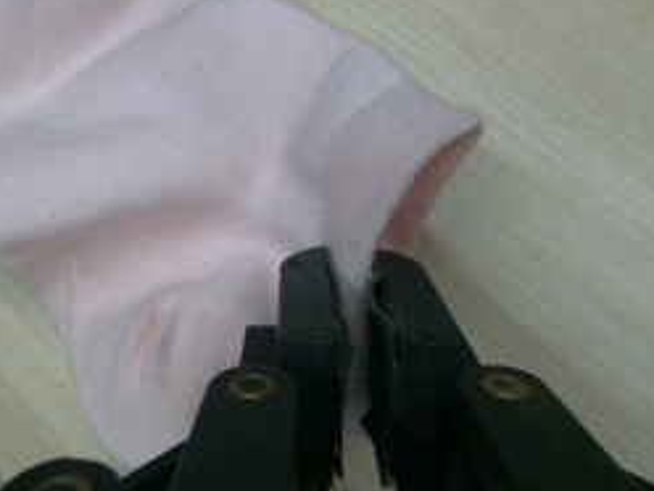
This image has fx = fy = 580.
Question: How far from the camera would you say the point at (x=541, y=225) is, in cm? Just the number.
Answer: 12.8

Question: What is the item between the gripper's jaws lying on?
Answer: A pale wood-grain surface

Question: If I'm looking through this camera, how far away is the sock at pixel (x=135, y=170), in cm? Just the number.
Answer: 12.4

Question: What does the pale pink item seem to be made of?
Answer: It seems to be made of soft knitted fabric.

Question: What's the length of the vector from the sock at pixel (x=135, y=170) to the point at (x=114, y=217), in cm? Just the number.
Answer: 1.2

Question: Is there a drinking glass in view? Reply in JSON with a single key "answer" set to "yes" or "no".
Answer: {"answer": "no"}

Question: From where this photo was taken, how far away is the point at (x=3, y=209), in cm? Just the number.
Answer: 12.6

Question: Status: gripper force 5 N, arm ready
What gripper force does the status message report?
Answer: 5 N

